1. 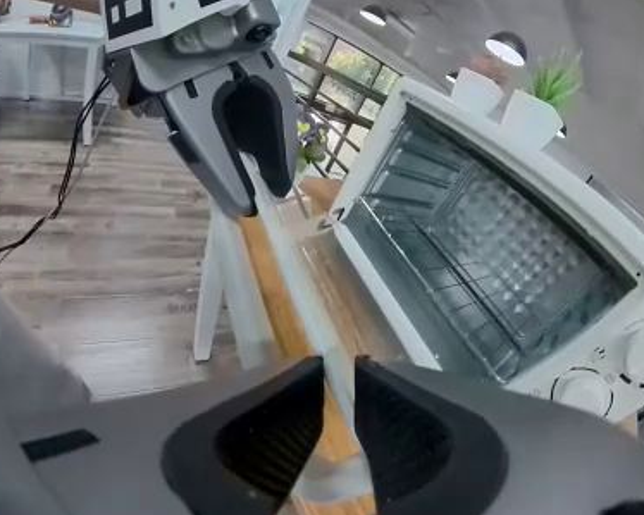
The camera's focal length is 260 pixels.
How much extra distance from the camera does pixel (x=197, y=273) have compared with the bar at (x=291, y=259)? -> approximately 102.4 cm
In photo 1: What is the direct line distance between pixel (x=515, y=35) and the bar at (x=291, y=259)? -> approximately 355.0 cm
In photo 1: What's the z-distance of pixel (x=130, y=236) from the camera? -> approximately 113.1 cm
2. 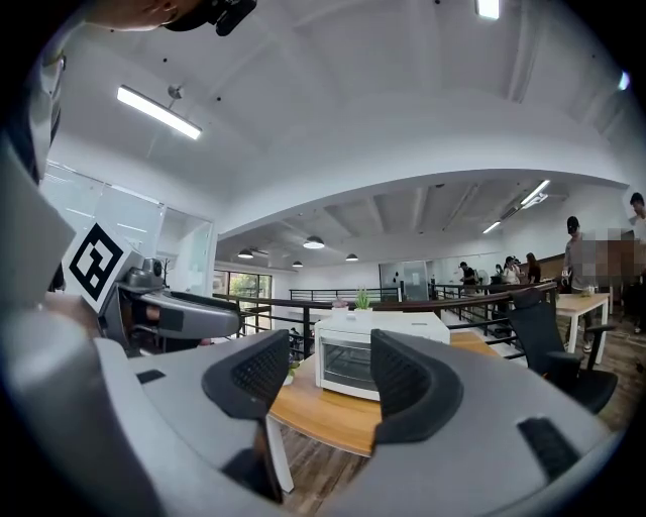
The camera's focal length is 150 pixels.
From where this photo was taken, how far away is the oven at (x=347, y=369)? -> approximately 44.4 cm
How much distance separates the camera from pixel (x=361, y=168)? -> approximately 153.6 cm
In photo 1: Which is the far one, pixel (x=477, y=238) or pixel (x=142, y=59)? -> pixel (x=477, y=238)
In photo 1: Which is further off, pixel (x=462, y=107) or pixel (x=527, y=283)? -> pixel (x=527, y=283)
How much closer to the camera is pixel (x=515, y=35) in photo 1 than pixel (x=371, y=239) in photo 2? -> 434.7 cm
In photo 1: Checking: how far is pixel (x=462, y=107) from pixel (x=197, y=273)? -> approximately 122.6 cm
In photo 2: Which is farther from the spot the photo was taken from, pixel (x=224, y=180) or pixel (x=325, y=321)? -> pixel (x=224, y=180)
